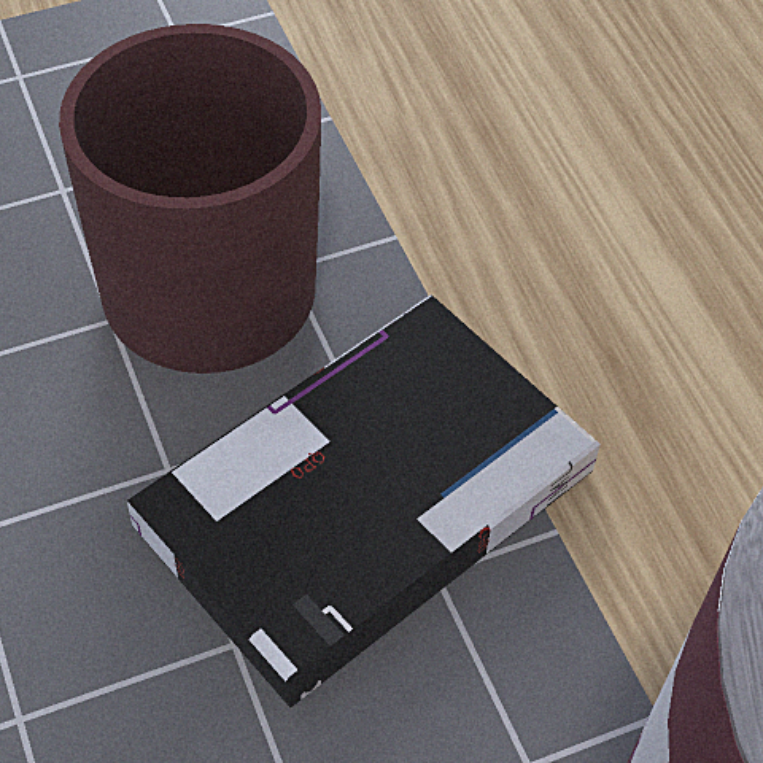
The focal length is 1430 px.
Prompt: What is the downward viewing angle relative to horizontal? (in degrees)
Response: 55

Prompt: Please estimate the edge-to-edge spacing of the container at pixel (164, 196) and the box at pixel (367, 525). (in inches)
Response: 0.6

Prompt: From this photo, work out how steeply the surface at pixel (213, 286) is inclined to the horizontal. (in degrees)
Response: 88

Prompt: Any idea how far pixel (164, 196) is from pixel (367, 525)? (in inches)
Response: 2.7

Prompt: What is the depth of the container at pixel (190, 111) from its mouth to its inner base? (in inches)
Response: 1.8

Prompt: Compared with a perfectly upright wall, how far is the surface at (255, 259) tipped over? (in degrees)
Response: 1

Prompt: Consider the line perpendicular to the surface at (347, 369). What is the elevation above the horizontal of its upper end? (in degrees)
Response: 90

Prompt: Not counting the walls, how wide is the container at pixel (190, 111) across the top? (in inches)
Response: 1.7

